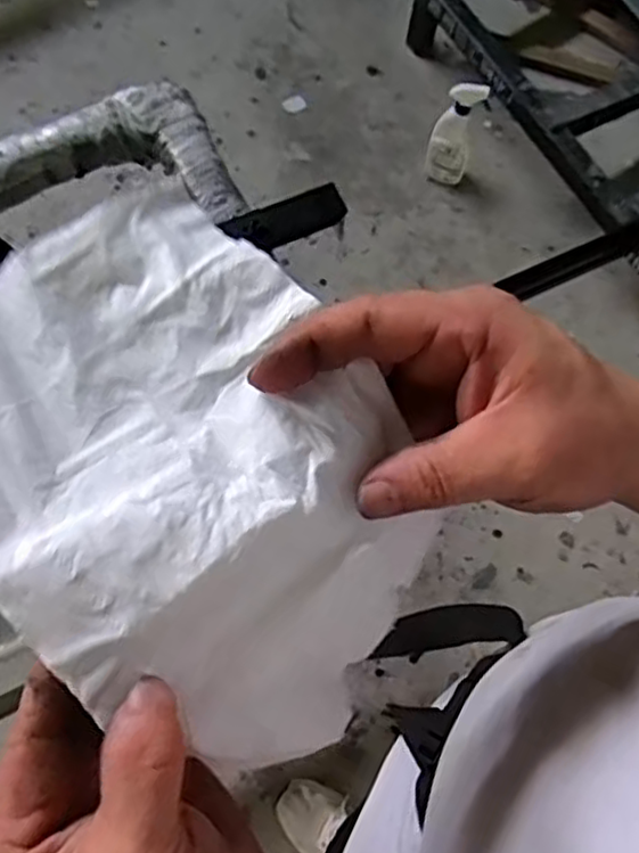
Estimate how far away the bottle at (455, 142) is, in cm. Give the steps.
Edges: (469, 82), (439, 185)
Actual size ≈ 22.8 cm
Apparent size = √((469 − 439)² + (185 − 82)²) = 107 px
Focal length ≈ 760 px
Distance = focal length × actual size / apparent size = 760 × 22.8 / 107 = 161.9 cm
